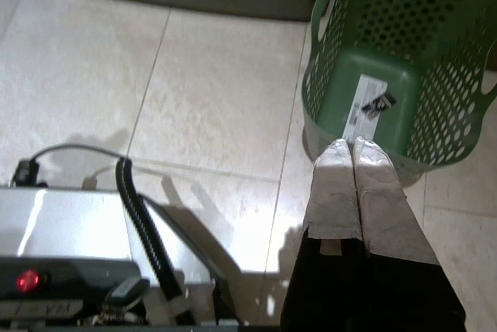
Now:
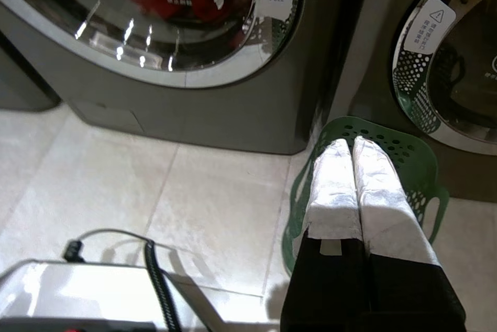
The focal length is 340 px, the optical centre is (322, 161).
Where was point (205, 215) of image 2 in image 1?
[208, 92]
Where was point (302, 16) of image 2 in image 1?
out of view
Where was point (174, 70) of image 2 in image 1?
out of view
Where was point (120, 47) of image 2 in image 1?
out of view
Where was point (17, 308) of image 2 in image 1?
out of view
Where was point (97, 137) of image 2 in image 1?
[70, 2]
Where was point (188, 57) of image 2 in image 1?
out of view
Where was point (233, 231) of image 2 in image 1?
[242, 109]
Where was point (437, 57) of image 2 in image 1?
out of view
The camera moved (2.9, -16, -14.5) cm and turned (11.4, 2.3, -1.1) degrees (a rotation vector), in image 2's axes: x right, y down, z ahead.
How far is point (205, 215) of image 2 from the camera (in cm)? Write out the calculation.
Same point in image 1: (208, 92)
Lens distortion: small
Corrected for the turn = (208, 92) rotated by (-11.4, -2.3, 1.1) degrees = (196, 158)
Disparity in y = 158 - 215 = -57 px
Pixels from centre = 158 - 161 = -3 px
Depth = (focal length * move down - pixels from centre * move ahead) / disparity = (340 * (-16) - (-3) * (-14.5)) / (-57) = (-5440 - 43.5) / (-57) = -5483.5 / (-57) = 96.2 cm
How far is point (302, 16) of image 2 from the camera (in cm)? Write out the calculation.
Same point in image 1: out of view, so can't triangulate
Depth ~ 57.6 cm
